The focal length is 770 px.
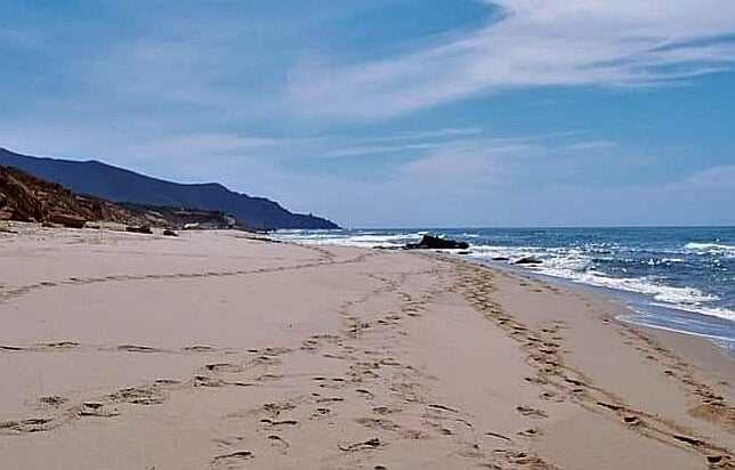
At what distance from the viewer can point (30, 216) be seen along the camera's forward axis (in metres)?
29.3

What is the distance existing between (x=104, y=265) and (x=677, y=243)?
58.2 meters

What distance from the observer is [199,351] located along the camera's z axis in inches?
250

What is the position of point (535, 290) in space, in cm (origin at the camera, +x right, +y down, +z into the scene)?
(376, 124, 1725)

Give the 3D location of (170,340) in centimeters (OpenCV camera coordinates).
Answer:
(-171, 91, 669)

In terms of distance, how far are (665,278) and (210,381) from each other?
69.7ft

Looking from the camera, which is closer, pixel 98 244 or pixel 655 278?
pixel 98 244

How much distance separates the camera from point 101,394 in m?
4.77

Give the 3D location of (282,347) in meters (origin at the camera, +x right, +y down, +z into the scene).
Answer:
(-0.76, 1.01, 6.93)

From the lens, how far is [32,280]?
32.5ft

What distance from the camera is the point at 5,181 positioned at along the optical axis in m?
31.2

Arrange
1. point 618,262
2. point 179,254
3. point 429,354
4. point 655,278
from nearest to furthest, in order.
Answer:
1. point 429,354
2. point 179,254
3. point 655,278
4. point 618,262

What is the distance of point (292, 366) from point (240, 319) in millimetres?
2236

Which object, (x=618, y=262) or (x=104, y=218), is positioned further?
(x=104, y=218)

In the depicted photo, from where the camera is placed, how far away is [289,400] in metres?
5.03

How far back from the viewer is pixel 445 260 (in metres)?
29.4

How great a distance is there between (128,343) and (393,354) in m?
2.31

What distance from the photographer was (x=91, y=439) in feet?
13.0

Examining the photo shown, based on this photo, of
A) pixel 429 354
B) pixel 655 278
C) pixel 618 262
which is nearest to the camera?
pixel 429 354

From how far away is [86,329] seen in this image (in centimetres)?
682

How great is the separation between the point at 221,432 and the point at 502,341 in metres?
5.09

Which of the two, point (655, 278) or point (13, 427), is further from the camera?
point (655, 278)

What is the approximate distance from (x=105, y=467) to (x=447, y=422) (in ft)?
7.00
